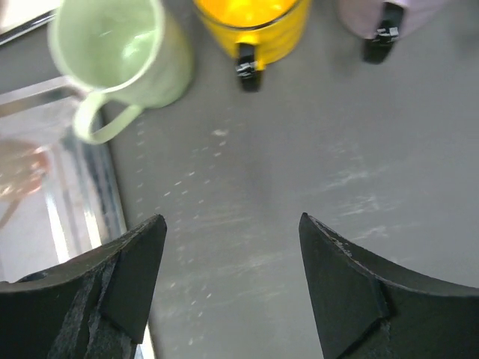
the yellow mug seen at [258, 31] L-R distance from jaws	1.7 centimetres right.
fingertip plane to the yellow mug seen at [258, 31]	12.4 centimetres.
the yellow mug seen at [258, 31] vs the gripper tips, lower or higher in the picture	Higher.
